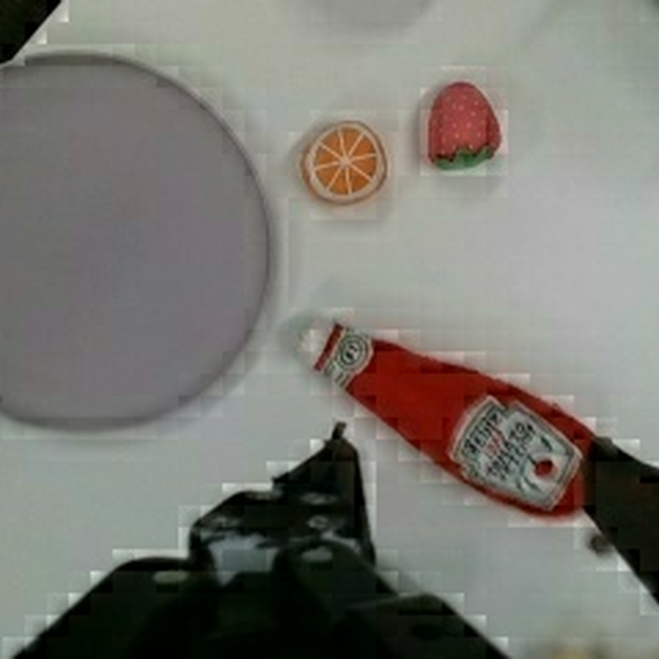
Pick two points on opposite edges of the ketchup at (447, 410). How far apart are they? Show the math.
Actual size ≈ 6.0 cm
Opposite edges: (426, 455), (467, 368)
Size in the image = sqrt((467 - 426)^2 + (455 - 368)^2) = 96 px
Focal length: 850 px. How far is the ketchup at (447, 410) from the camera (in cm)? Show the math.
Distance from the camera = focal length * actual size / size in the image = 850 * 6.0 / 96 = 53.1 cm
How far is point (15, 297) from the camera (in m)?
0.512
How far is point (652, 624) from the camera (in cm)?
54.8
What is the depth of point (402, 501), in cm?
54.4
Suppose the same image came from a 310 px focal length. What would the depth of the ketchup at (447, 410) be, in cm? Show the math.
Distance from the camera = focal length * actual size / size in the image = 310 * 6.0 / 96 = 19.4 cm
